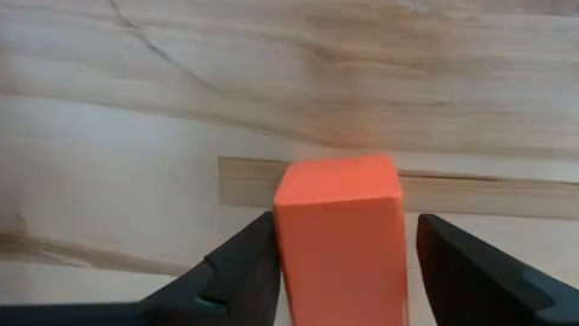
Length of the straight line joining pixel <90, 231> and pixel <541, 147>?
[A] 3.2cm [B] 31.0cm [C] 6.9cm [D] 14.6cm
D
Length of the straight line joining pixel <117, 167> and pixel <509, 18>?
[A] 18.3cm [B] 12.2cm
B
Length of the straight line joining pixel <556, 129> and pixel <240, 0>?
[A] 9.4cm [B] 19.5cm
A
Is pixel <90, 231> further away from the camera than pixel <240, 0>?
[A] Yes [B] No
A
Guess how far pixel <515, 140> is from the lens.
[A] 25.8cm [B] 10.4cm [C] 16.4cm
B
I wonder if pixel <117, 167> is further away from the camera than pixel <541, 147>.
[A] No [B] Yes
B
How far does pixel <556, 129> lie from the point of view of this shot?
[A] 10.2cm [B] 4.1cm [C] 6.5cm
A
Is pixel <509, 18> less than 8cm out from the lens?
[A] No [B] Yes
A
